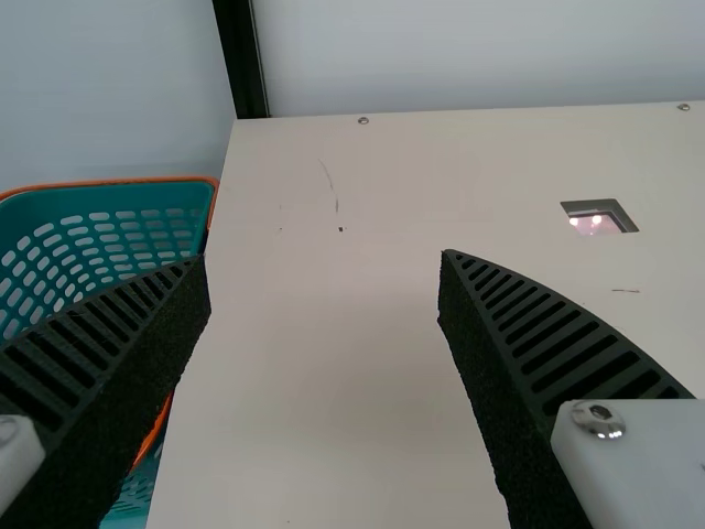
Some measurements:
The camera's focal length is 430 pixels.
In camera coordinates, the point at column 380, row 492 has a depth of two hundred sixty-six millimetres.
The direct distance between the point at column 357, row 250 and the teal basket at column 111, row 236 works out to three hundred eighty-nine millimetres.
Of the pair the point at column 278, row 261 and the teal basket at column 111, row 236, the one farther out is the teal basket at column 111, row 236.
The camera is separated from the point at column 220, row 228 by four hundred twenty millimetres.
